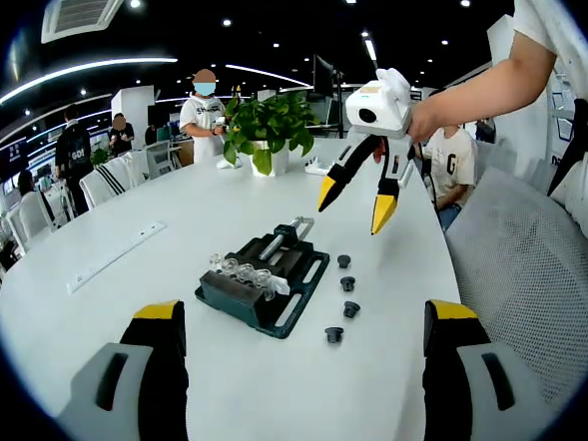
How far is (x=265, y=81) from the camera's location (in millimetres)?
5047

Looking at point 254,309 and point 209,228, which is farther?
point 209,228

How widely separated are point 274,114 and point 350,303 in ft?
2.00

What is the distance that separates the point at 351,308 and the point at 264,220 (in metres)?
0.28

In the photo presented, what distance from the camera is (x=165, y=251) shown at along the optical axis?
344 millimetres

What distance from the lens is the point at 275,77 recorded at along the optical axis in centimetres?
489.2

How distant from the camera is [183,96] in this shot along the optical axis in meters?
4.71

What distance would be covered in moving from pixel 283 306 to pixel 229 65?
5.60 metres

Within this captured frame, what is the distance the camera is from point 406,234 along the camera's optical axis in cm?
35.3

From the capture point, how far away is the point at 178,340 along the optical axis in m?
0.07

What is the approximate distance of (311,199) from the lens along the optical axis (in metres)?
0.54

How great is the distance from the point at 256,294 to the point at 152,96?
246.31 inches

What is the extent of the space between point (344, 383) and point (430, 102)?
0.37 metres

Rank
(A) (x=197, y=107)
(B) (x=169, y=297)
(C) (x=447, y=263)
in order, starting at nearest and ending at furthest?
1. (B) (x=169, y=297)
2. (C) (x=447, y=263)
3. (A) (x=197, y=107)

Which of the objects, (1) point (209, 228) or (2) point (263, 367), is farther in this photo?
(1) point (209, 228)

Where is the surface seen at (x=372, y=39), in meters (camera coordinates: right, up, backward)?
(1.489, 3.475, -2.709)

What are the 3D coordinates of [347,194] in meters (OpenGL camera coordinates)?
(0.146, 0.072, -0.556)

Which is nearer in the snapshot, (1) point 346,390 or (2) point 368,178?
(1) point 346,390

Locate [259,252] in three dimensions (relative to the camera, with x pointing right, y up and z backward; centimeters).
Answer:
(-4.9, -4.6, -29.3)

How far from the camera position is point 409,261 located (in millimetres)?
286

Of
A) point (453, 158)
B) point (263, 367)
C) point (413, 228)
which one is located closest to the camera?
point (263, 367)

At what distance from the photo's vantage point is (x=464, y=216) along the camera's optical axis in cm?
29.2

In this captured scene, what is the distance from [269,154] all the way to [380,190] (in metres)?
0.49
